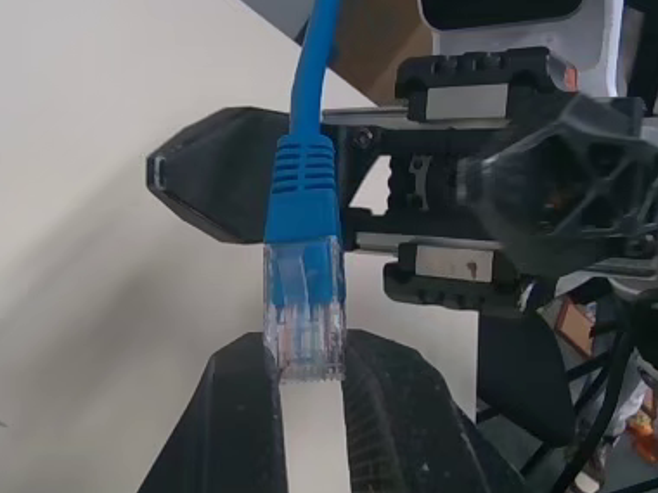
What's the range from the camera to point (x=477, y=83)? It's 16.8 cm away.
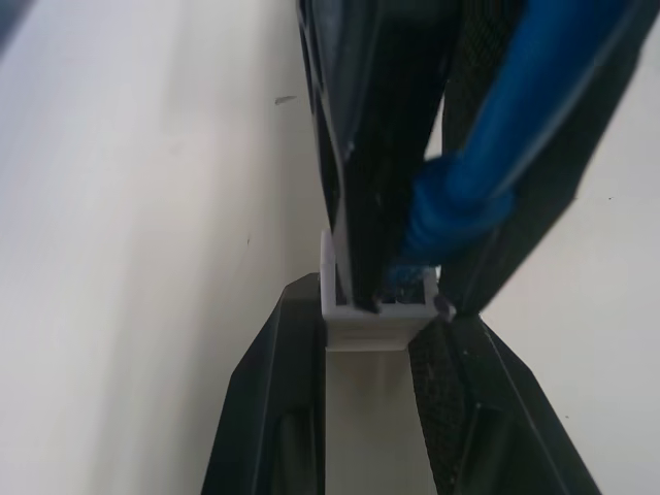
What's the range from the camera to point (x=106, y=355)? It's 10.3 cm away.
